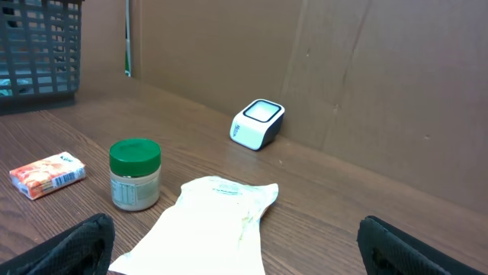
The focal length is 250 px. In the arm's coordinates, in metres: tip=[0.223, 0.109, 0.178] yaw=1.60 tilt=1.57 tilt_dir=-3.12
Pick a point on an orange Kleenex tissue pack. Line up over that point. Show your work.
Orange Kleenex tissue pack: at (56, 171)
Spot straight below the gripper: below the image
Offset right in the image ≈ -0.247 m
Offset up in the image ≈ 0.232 m
Image right, in the arm's axes = (cos(yaw), sin(yaw)) = (cos(1.60), sin(1.60)) = (-0.029, 1.000)
Image up, in the arm's axes = (-sin(yaw), cos(yaw)) = (-1.000, -0.029)
Move = offset right * image right + offset up * image up = -0.247 * (-0.029, 1.000) + 0.232 * (-1.000, -0.029) = (-0.225, -0.254) m
New position = tip + move = (0.223, 0.109) + (-0.225, -0.254) = (-0.002, -0.145) m
Length of the move = sqrt((-0.225)^2 + (-0.254)^2) = 0.339 m
Lined up already (within 0.02 m)? 0.339 >= 0.02, so no
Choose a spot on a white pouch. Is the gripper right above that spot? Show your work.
White pouch: at (202, 240)
Spot straight below the gripper: below the image
Offset right in the image ≈ -0.019 m
Offset up in the image ≈ 0.141 m
Image right, in the arm's axes = (cos(yaw), sin(yaw)) = (cos(1.60), sin(1.60)) = (-0.029, 1.000)
Image up, in the arm's axes = (-sin(yaw), cos(yaw)) = (-1.000, -0.029)
Move = offset right * image right + offset up * image up = -0.019 * (-0.029, 1.000) + 0.141 * (-1.000, -0.029) = (-0.140, -0.023) m
New position = tip + move = (0.223, 0.109) + (-0.140, -0.023) = (0.083, 0.086) m
Length of the move = sqrt((-0.140)^2 + (-0.023)^2) = 0.142 m
Lined up (within 0.02 m)? 0.142 >= 0.02, so no
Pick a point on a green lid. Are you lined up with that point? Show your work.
Green lid: at (134, 152)
Spot straight below the gripper: below the image
Offset right in the image ≈ -0.127 m
Offset up in the image ≈ 0.217 m
Image right, in the arm's axes = (cos(yaw), sin(yaw)) = (cos(1.60), sin(1.60)) = (-0.029, 1.000)
Image up, in the arm's axes = (-sin(yaw), cos(yaw)) = (-1.000, -0.029)
Move = offset right * image right + offset up * image up = -0.127 * (-0.029, 1.000) + 0.217 * (-1.000, -0.029) = (-0.213, -0.133) m
New position = tip + move = (0.223, 0.109) + (-0.213, -0.133) = (0.010, -0.024) m
Length of the move = sqrt((-0.213)^2 + (-0.133)^2) = 0.251 m
Lined up (within 0.02 m)? 0.251 >= 0.02, so no
